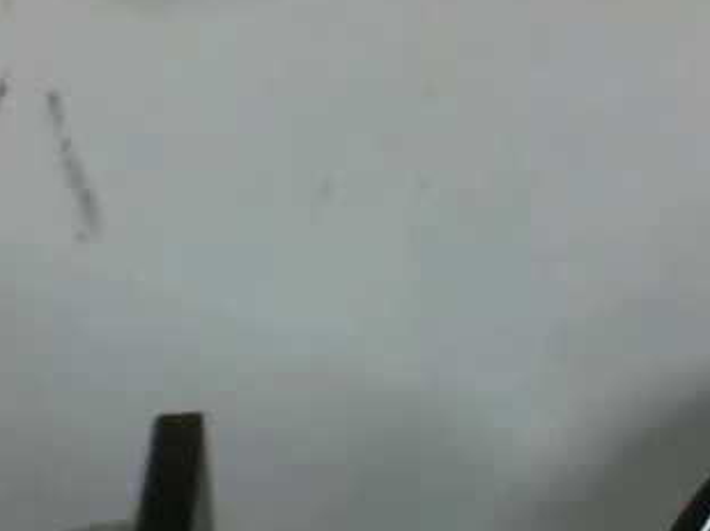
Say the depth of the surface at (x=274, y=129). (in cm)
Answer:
Roughly 32.9cm from the viewpoint.
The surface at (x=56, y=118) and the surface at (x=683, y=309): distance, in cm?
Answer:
Approximately 15.3cm.
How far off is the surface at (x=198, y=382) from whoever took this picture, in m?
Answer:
Roughly 0.314m from the viewpoint.
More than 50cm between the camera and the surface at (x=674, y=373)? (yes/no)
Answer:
no
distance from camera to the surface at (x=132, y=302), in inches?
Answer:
Looks like 12.6in.
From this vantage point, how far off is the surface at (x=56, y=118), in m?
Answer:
Roughly 0.334m from the viewpoint.
